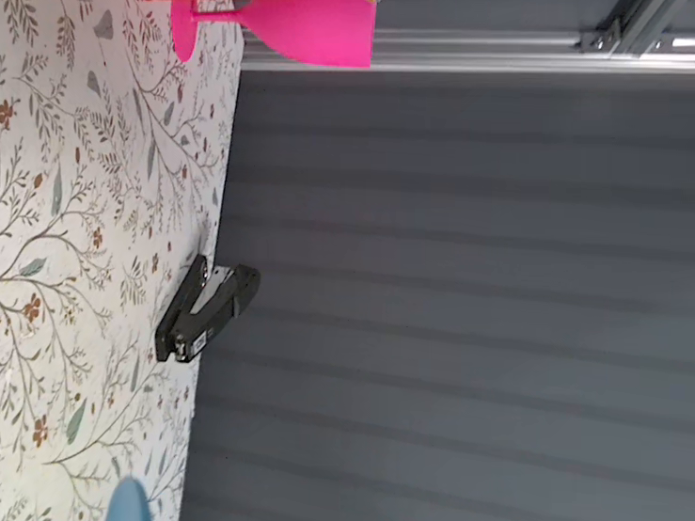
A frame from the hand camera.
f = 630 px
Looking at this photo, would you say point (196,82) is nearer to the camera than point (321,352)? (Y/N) Y
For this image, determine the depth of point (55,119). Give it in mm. 338 mm
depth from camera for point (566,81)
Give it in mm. 881 mm
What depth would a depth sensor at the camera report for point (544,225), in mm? 843 mm
